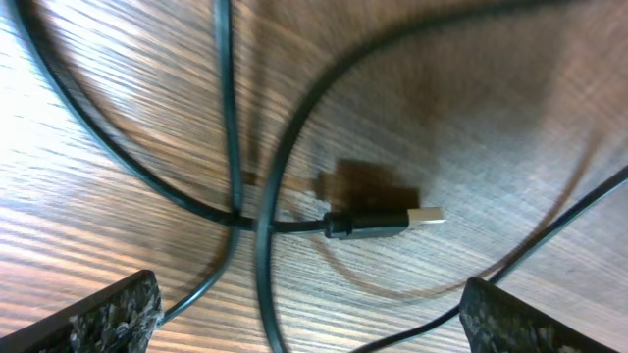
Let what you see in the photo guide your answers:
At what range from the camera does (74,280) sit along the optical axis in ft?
0.337

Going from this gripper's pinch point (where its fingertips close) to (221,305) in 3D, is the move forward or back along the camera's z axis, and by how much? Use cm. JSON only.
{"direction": "forward", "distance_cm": 2.5}

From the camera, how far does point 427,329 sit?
0.151 metres

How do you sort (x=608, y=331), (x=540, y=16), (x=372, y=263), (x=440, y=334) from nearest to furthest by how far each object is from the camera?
(x=540, y=16) → (x=372, y=263) → (x=440, y=334) → (x=608, y=331)

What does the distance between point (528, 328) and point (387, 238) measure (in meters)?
0.048

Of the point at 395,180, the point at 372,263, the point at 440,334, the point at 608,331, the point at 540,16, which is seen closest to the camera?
the point at 540,16

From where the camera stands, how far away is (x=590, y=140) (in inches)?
3.70

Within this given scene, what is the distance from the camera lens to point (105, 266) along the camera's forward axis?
0.330ft

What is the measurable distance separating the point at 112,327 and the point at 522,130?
0.118 m

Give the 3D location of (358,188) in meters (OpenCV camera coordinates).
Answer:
(0.013, 0.003, 0.094)

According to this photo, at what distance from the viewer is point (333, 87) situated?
0.245 ft

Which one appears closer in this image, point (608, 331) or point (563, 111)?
point (563, 111)

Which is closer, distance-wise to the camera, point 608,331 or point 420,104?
point 420,104

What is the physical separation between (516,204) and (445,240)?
2.6cm

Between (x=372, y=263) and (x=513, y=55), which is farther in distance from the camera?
(x=372, y=263)

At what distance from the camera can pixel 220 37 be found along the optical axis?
6.5cm

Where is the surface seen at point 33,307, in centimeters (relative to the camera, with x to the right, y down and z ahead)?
(-9.6, 4.5, 10.8)

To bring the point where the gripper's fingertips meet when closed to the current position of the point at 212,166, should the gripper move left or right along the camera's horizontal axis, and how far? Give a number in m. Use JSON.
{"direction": "left", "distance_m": 0.026}

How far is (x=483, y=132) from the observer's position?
87mm

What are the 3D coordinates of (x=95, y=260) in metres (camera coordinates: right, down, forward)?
(-0.068, 0.026, 0.098)

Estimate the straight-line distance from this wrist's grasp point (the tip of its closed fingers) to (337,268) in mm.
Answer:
21

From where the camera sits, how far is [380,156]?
88 mm

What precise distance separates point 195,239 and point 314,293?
5.1 centimetres

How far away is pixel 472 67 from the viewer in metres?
0.076

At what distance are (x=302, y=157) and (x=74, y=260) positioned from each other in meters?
0.078

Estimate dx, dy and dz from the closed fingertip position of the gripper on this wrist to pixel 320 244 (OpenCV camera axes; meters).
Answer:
(0.003, -0.011, 0.011)
